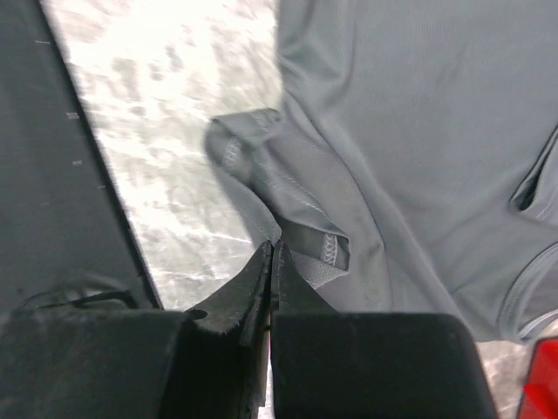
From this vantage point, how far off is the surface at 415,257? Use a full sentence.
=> Measured from the camera, the surface at 415,257 is 225 mm away.
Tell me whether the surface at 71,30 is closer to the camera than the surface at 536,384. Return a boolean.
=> True
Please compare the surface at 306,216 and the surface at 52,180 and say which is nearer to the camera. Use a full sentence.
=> In this photo, of the surface at 306,216 and the surface at 52,180, the one closer to the camera is the surface at 306,216.
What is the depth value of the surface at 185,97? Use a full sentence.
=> The estimated depth of the surface at 185,97 from the camera is 186 mm.
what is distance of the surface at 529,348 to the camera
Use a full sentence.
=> By my estimate, the surface at 529,348 is 276 mm from the camera.
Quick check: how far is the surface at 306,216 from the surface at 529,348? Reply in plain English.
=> Straight-line distance, the surface at 306,216 to the surface at 529,348: 243 mm.
